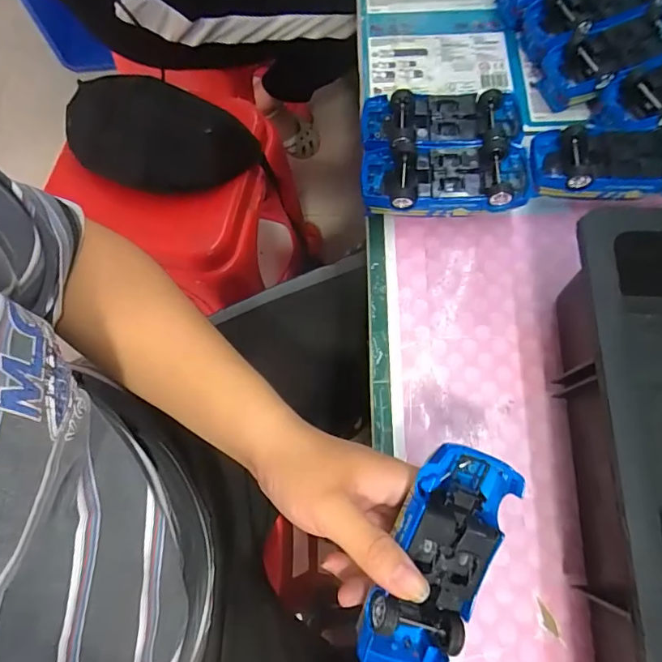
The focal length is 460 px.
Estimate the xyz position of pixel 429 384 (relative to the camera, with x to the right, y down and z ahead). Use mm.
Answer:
(75, 41, 349)

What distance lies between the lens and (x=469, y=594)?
25.5 centimetres

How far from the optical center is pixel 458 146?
37.3 cm

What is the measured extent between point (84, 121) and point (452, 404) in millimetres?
631

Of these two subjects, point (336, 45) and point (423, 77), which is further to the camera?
point (336, 45)

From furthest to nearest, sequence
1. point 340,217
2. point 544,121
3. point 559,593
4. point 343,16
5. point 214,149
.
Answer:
point 340,217, point 343,16, point 214,149, point 544,121, point 559,593

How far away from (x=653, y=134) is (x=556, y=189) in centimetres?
9.8

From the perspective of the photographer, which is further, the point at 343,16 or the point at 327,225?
the point at 327,225

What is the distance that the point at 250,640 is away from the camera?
0.403 meters

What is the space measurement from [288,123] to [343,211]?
1.077 feet

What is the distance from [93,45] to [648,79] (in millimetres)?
1358

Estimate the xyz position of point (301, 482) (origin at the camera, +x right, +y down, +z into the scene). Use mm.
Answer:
(-16, 86, 258)

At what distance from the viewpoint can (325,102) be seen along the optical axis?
1.374 m

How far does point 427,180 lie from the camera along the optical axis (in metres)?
0.369

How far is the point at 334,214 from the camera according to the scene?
4.442 ft

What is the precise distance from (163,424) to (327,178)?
3.750 ft

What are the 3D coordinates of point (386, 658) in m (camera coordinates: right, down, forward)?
(0.031, 0.184, 0.259)

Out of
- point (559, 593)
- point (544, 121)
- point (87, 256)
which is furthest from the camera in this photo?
point (544, 121)

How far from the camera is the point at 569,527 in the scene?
0.318 m

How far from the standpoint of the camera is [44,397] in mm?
240

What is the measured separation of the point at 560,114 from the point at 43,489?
1.678 feet

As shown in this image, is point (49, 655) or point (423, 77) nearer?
point (49, 655)

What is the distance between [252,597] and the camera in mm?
422
